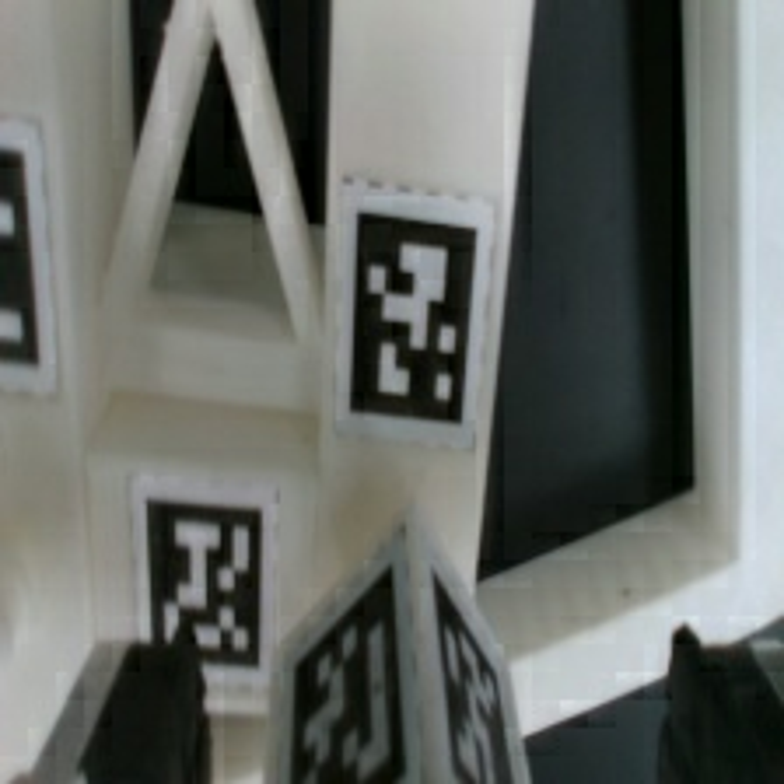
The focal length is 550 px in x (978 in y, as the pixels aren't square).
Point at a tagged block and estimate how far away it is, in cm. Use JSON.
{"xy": [397, 677], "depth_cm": 8.2}
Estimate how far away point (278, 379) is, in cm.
11.1
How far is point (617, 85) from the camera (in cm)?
18.7
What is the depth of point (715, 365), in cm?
19.5
